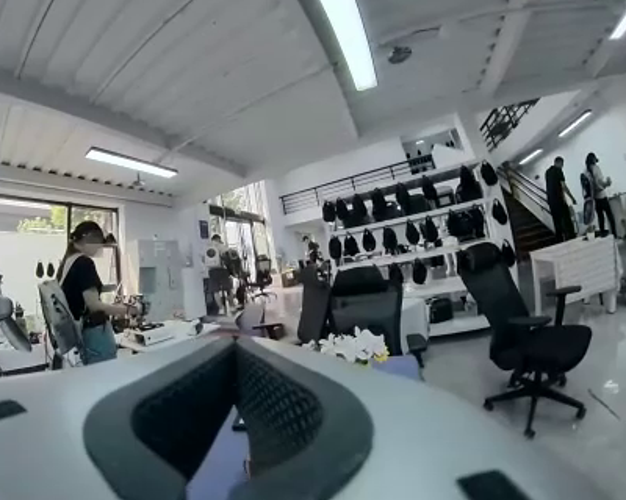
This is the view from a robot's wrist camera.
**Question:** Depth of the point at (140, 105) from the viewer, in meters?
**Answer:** 1.617 m

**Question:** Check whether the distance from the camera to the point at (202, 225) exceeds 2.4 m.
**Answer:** Yes

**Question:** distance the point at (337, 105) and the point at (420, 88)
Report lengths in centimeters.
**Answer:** 107.2 cm

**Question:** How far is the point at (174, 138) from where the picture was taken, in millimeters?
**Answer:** 2324 mm

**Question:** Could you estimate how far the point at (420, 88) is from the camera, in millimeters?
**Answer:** 2562 mm

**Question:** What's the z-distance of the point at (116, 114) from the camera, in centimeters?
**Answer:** 156.8 cm

